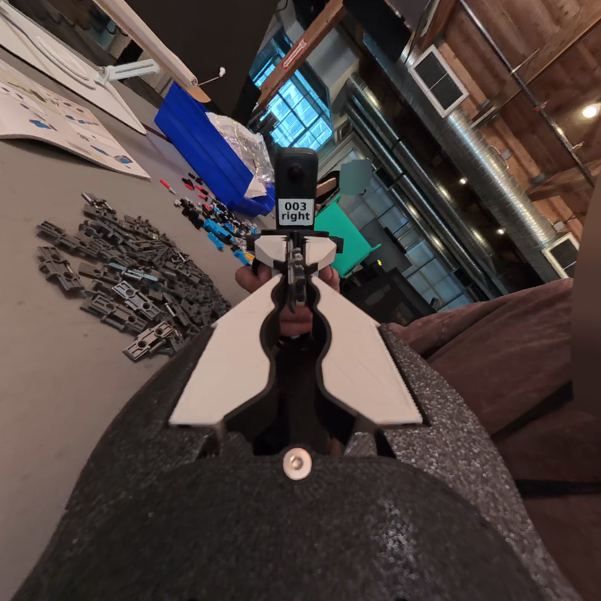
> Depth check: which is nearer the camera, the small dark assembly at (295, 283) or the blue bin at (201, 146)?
the small dark assembly
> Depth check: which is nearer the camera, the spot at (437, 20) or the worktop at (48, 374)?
the worktop at (48, 374)
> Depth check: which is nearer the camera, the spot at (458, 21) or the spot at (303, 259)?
the spot at (303, 259)
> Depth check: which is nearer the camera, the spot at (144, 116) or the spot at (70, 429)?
the spot at (70, 429)
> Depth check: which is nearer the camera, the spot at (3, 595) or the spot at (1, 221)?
the spot at (3, 595)
